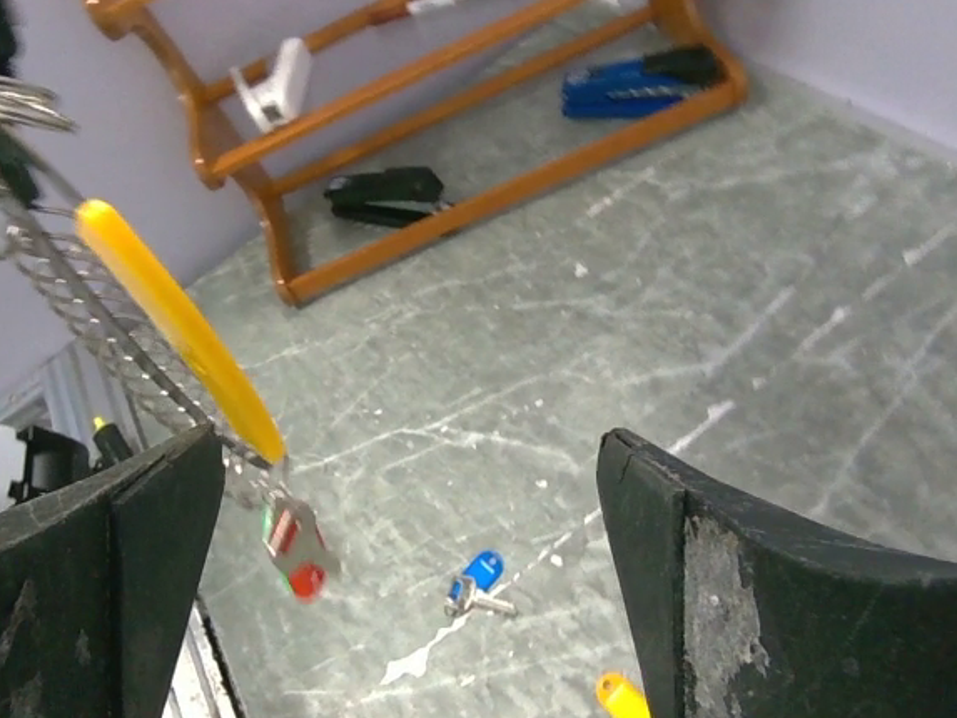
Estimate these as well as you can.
> Should a rope on the blue stapler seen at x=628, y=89 be pulled leftwards to centre it in the frame?
Yes.
> Which side edge, left or right, could the blue stapler reach only after the longer sideways trip?
Left.
